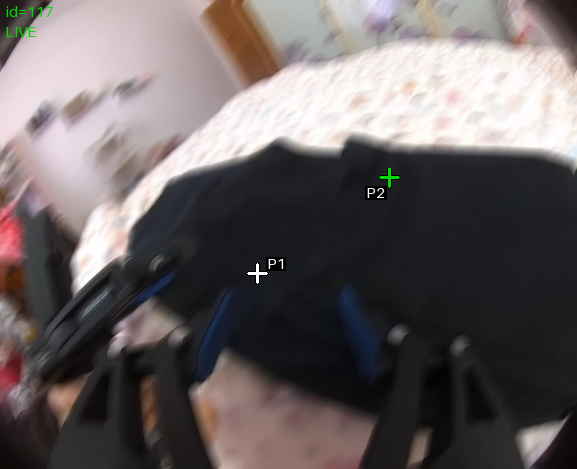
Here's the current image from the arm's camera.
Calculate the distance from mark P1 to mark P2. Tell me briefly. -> From mark P1 to mark P2 it is 0.129 metres.
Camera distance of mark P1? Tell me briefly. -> From the lens, mark P1 is about 0.181 metres away.
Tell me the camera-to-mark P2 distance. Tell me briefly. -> The z-distance from the camera to mark P2 is 0.148 metres.
